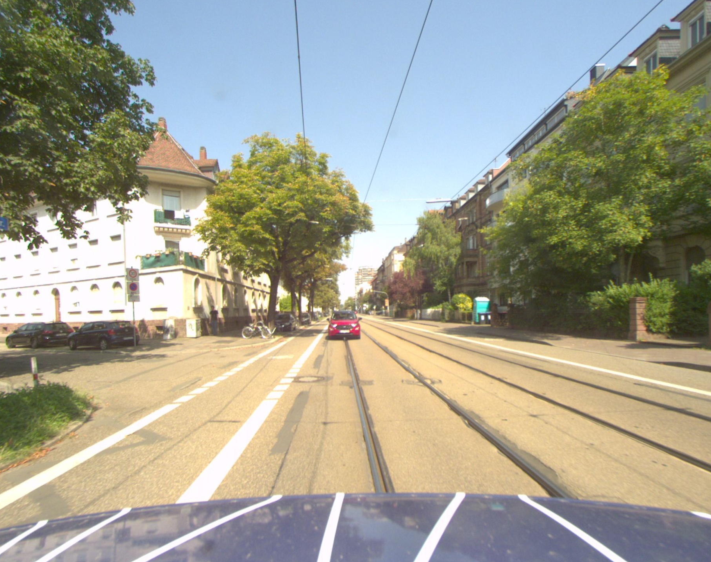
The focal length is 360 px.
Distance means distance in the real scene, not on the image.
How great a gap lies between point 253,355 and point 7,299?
28.3m

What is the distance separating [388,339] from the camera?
68.5 ft

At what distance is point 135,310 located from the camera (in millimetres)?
21090

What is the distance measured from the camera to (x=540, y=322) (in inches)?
832

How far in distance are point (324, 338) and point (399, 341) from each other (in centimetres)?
462

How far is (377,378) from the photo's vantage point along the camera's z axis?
9.17 metres

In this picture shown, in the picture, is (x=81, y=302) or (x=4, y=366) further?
(x=81, y=302)

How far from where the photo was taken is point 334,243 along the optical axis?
78.4ft

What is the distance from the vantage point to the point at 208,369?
35.7ft

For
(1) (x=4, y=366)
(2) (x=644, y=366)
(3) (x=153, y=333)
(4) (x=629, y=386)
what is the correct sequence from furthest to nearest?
1. (3) (x=153, y=333)
2. (1) (x=4, y=366)
3. (2) (x=644, y=366)
4. (4) (x=629, y=386)

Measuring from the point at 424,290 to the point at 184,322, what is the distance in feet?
158

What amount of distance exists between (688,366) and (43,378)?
18372mm

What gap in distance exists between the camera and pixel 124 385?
8715mm

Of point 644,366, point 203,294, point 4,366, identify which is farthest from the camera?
point 203,294

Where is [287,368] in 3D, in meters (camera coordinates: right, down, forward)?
(-2.08, 2.64, 10.40)

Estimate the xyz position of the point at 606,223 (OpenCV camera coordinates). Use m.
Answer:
(10.43, -2.33, 15.69)

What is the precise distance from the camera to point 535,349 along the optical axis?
50.1ft

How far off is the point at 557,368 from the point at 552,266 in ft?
30.4

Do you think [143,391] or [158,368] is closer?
[143,391]

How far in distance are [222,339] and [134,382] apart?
11417mm

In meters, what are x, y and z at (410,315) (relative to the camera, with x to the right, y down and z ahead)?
(8.69, 5.66, 57.54)

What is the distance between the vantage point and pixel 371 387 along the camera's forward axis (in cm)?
805

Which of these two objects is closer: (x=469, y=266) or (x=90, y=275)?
(x=90, y=275)
